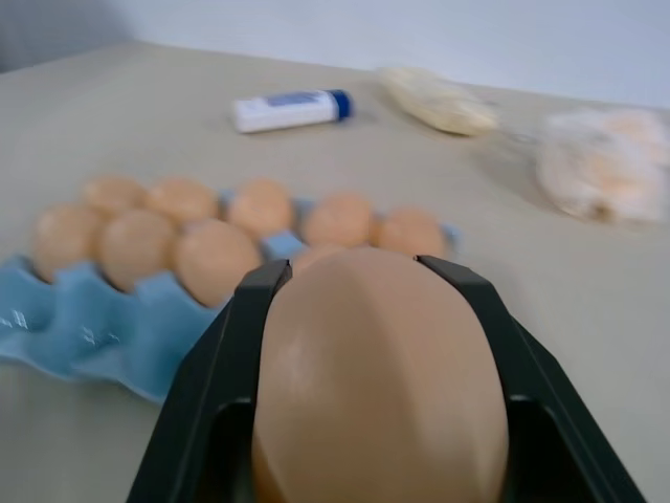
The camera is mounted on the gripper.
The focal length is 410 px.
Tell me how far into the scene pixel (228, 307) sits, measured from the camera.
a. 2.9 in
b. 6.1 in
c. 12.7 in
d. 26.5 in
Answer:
a
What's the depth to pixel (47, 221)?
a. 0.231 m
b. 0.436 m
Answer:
a
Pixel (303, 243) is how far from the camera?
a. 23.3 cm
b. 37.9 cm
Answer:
a
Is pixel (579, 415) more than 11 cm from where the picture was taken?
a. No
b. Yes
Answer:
a
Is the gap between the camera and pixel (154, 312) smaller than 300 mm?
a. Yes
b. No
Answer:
a
